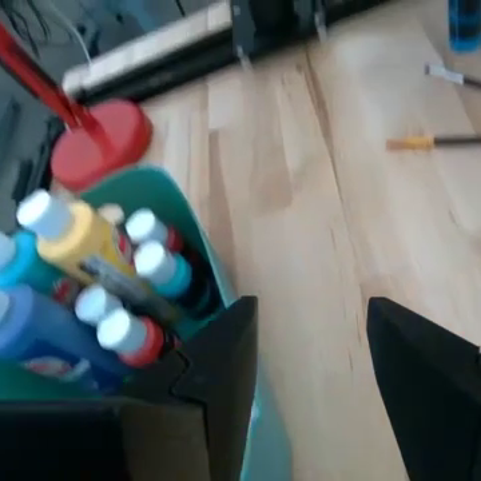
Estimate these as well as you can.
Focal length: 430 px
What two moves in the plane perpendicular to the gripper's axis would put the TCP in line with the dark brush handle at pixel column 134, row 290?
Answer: 124 mm to the left, 97 mm down
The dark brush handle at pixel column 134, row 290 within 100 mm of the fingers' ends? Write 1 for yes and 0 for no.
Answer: 0
